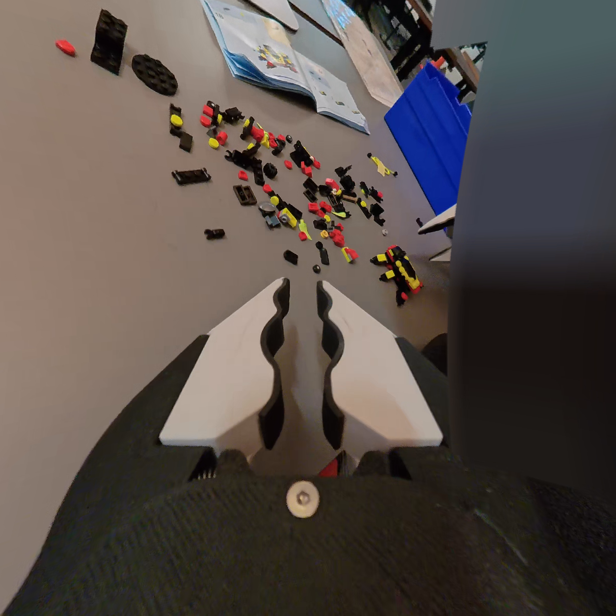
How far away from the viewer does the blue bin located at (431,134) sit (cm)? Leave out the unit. 50.1
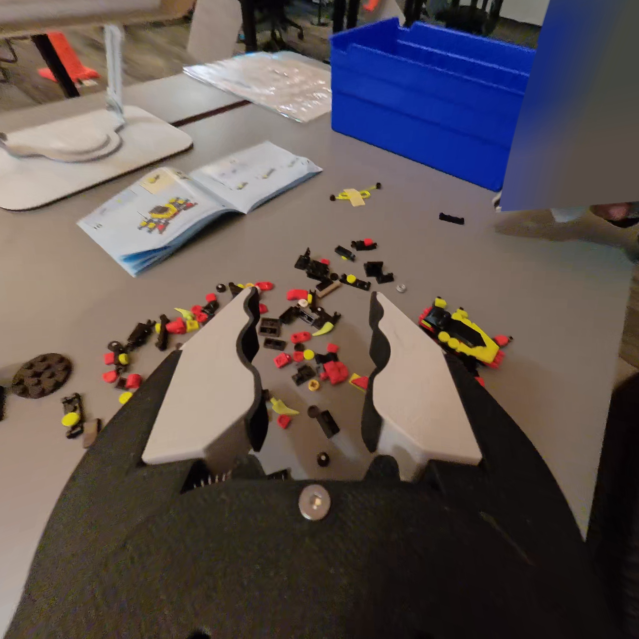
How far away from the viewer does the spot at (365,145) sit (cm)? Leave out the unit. 40.5
